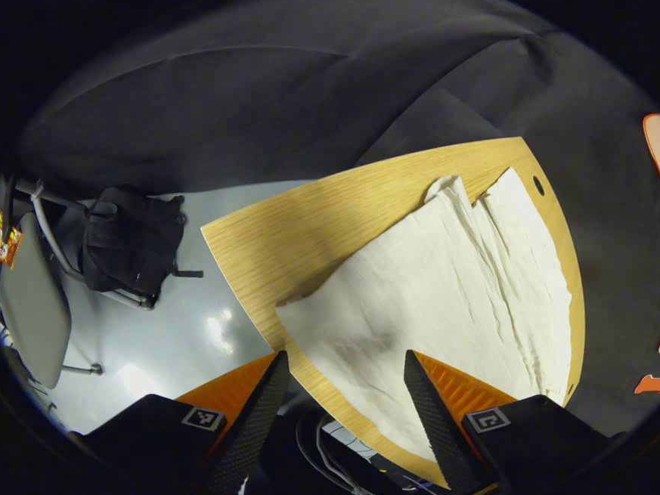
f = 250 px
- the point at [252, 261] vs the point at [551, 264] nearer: the point at [252, 261]
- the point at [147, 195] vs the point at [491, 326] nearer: the point at [491, 326]
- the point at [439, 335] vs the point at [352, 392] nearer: the point at [352, 392]
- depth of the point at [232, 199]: 36 in
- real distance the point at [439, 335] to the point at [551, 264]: 15 in
